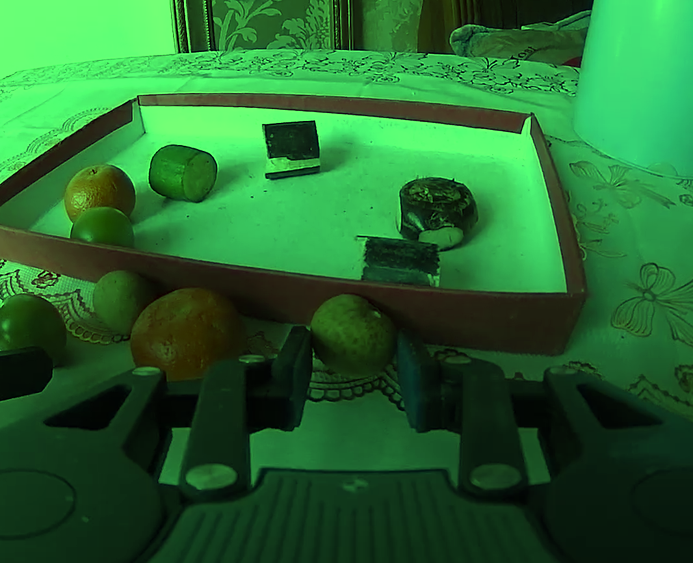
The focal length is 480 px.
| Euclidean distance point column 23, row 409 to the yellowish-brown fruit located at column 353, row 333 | 0.143 meters. |
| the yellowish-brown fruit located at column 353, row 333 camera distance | 0.144 meters. |
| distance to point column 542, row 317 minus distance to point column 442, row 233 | -0.057 meters. |
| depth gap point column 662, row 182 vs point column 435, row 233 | 0.068 meters. |
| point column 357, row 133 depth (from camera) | 0.336 meters. |
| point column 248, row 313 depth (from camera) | 0.203 meters. |
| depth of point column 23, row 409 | 0.165 meters. |
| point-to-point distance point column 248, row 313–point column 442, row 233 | 0.098 meters. |
